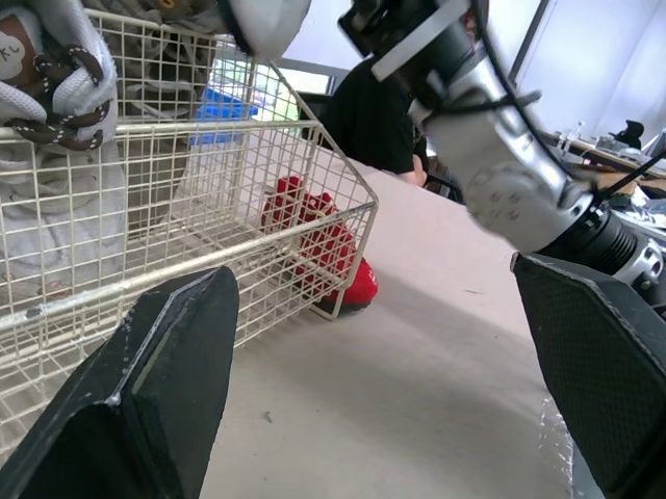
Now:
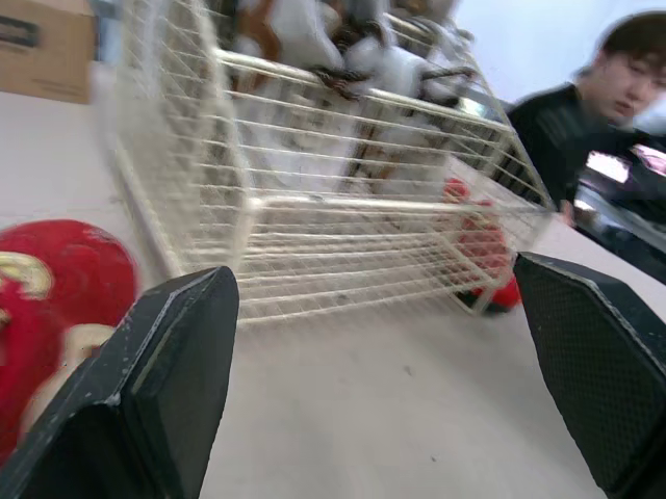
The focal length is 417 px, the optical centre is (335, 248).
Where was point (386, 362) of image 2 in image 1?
[240, 420]
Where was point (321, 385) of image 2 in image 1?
hidden
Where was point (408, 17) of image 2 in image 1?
[171, 16]
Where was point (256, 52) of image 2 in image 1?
out of view
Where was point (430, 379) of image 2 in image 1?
[293, 422]
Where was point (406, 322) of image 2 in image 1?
[261, 358]
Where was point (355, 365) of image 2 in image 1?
hidden
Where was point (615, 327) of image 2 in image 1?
on the gripper
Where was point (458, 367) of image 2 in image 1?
[323, 392]
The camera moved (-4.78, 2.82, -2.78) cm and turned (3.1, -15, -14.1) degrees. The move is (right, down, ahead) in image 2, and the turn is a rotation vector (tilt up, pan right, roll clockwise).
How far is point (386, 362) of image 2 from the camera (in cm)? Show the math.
In image 1: (240, 420)
Lens distortion: small
Corrected for the turn = (240, 420) rotated by (-3.1, 15, 14.1) degrees = (308, 425)
Disparity in x = 308 - 386 = -78 px
Pixels from centre = 308 - 335 = -27 px
Depth = (focal length · move right - pixels from centre · move ahead) / disparity = (417 · (-4.78) - (-27) · (-2.78)) / (-78) = (-1993.26 - 75.06) / (-78) = -2068.32 / (-78) = 26.5 cm
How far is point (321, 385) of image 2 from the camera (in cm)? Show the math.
In image 1: hidden, so can't triangulate
Depth ≈ 22.3 cm
